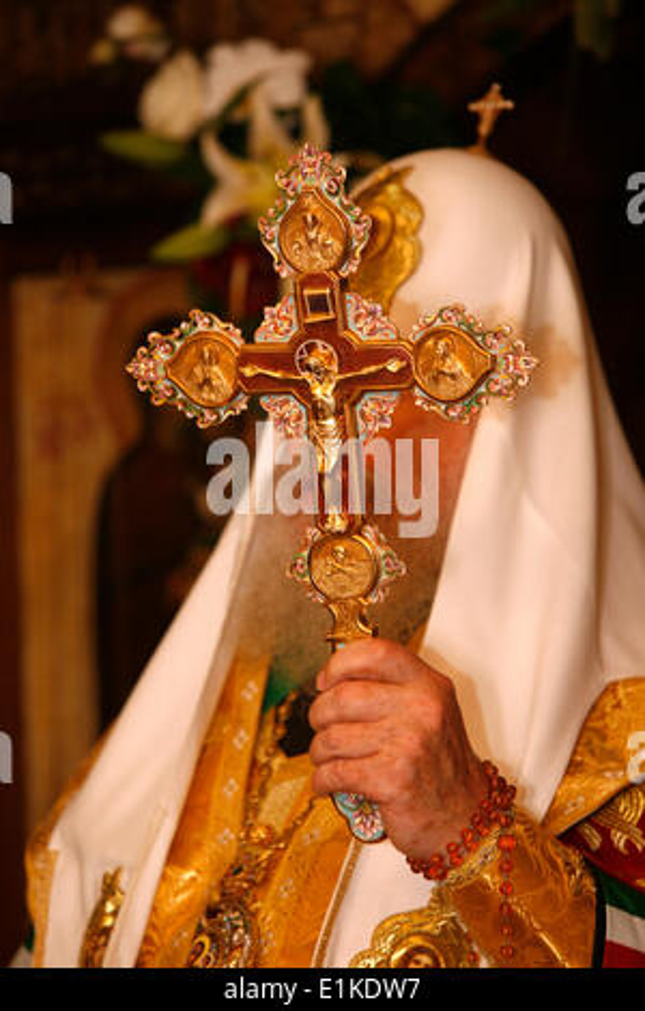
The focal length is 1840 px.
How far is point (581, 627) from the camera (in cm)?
109.6
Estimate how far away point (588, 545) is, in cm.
110.8
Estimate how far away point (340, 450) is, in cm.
96.3
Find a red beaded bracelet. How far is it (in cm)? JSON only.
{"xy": [474, 839], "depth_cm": 98.1}
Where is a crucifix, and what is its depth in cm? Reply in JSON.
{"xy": [334, 386], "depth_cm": 96.1}
